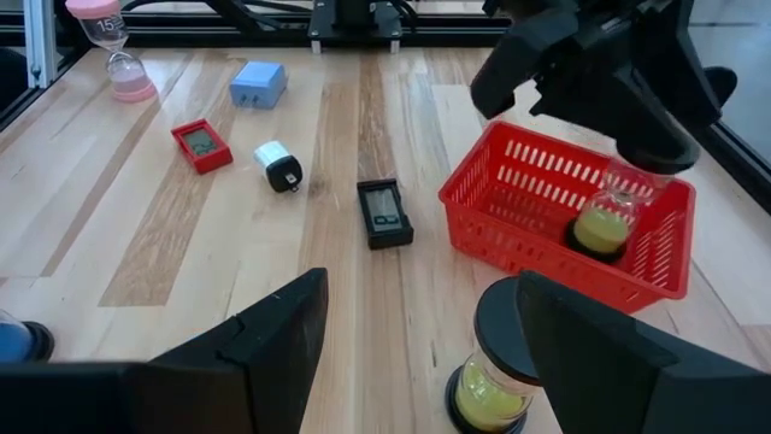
<question>Which half of the frame is the better place to drop a tool that must not touch the part of the red basket located at (521,186), left or right?</question>
<answer>left</answer>
<question>Which side should I shove the red basket located at (521,186) from, right or left, so it slides out of the frame across the more distant side edge?</question>
<answer>right</answer>
